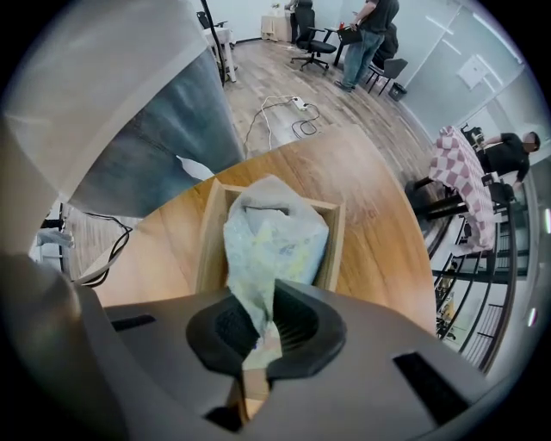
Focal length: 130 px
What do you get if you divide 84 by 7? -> 84 divided by 7 is 12.
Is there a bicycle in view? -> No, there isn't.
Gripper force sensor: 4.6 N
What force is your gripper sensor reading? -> 4.6 N
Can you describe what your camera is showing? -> A gripper is over a small wooden box with a crumpled pale cloth-like item in it, on a table in a room with a few people in the background.
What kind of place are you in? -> It looks like an indoor office or workspace with a wood-look floor.
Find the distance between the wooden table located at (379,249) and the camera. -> It's 178 millimeters away.
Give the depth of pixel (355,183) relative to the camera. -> It's 198 millimeters away.
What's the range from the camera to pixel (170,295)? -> Estimated at 169 millimeters.
